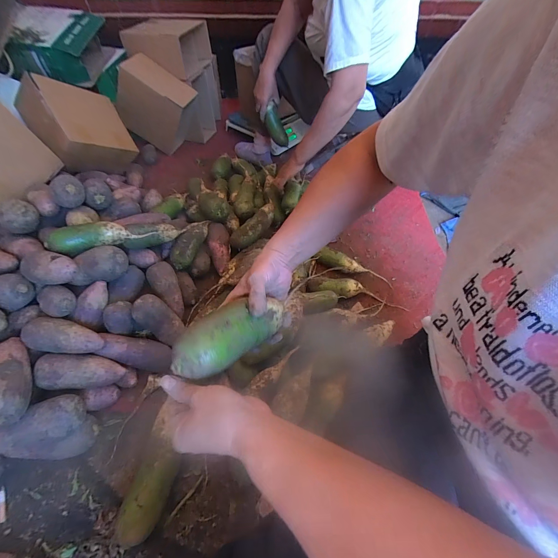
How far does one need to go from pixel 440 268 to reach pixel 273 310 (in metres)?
0.751

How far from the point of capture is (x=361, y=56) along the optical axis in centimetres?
69.5

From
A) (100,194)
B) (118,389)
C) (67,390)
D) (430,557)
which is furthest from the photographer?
(100,194)

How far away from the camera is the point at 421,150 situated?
265 millimetres

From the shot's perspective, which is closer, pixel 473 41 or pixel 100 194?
pixel 473 41

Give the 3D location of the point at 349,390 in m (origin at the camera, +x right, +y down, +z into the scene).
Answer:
(0.154, 0.245, 0.623)

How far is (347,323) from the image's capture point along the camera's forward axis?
0.661 metres

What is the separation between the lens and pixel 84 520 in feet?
1.688

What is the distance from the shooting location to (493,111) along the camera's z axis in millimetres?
190

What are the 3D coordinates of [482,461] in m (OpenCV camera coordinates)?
(0.157, 0.141, 0.220)

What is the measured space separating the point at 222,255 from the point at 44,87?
72.4cm

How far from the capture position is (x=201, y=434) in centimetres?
24.8

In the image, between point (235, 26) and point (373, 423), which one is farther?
point (235, 26)

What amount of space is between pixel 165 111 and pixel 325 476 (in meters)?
1.388

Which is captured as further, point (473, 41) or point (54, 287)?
point (54, 287)

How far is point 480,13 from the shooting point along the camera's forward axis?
197 millimetres

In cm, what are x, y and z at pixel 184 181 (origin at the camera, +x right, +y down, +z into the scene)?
(-42.0, -43.0, 125.7)

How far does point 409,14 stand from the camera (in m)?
0.743

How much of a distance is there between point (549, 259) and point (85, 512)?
2.501 feet

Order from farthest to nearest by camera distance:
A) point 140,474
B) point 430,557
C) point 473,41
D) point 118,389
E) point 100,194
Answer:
point 100,194
point 118,389
point 140,474
point 473,41
point 430,557

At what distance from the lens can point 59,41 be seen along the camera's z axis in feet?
3.267

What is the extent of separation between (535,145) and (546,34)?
2.20 inches

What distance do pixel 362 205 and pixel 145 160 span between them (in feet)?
3.635
